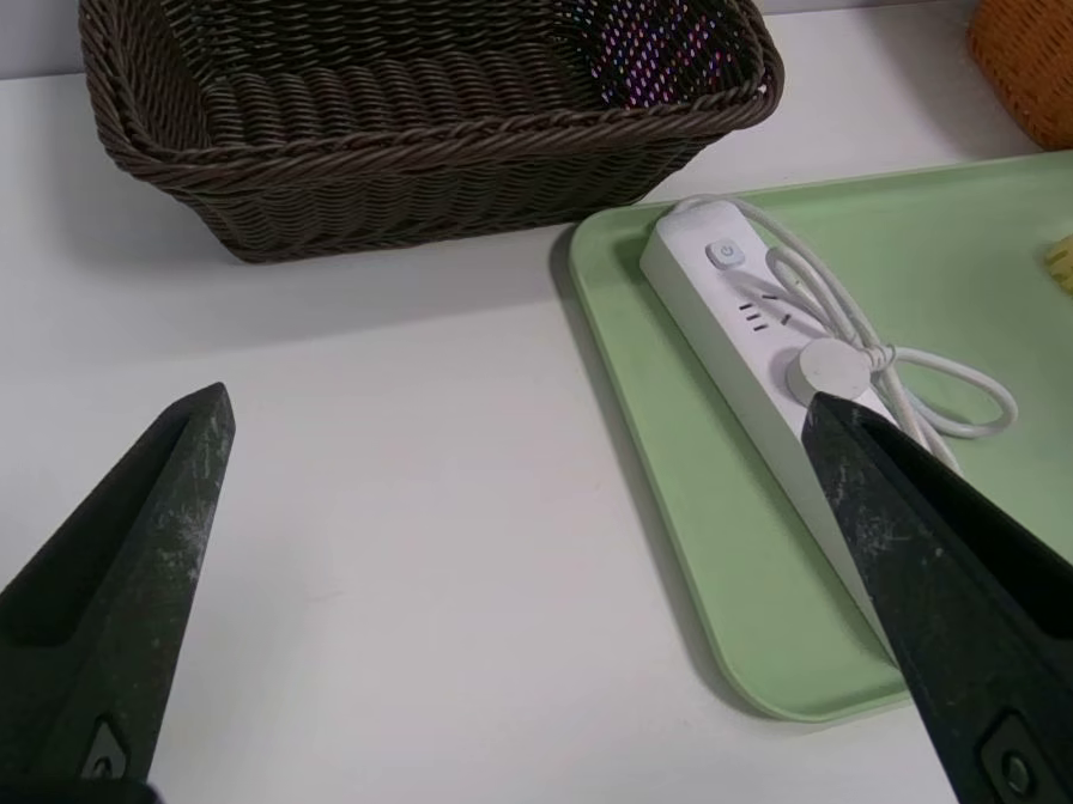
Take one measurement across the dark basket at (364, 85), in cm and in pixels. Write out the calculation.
True size ≈ 26.0 cm
Edge pixels: (98, 131), (729, 131)
Apparent size = 729 - 98 = 631 px
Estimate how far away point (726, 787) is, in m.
0.296
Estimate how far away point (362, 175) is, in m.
0.308
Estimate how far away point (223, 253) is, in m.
0.398
